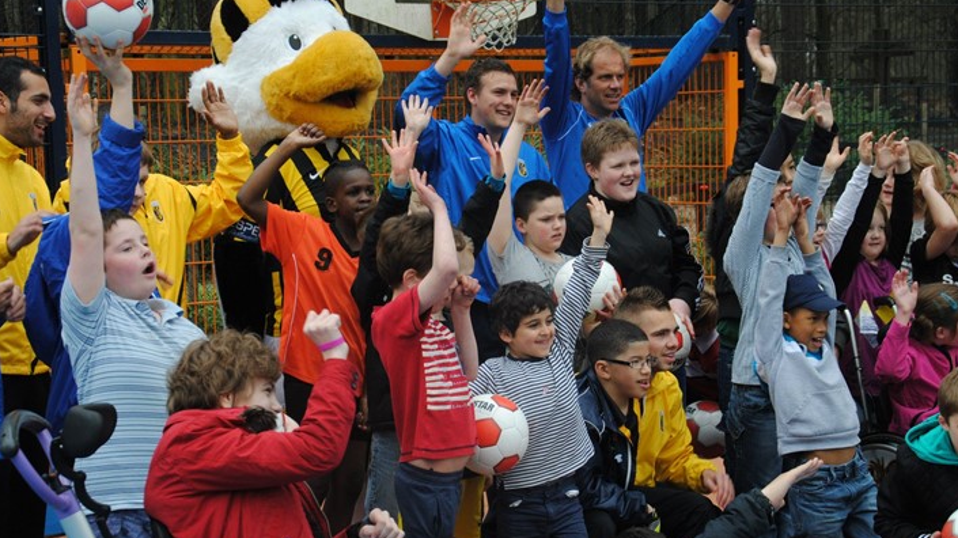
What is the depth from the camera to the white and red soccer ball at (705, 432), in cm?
1257.8
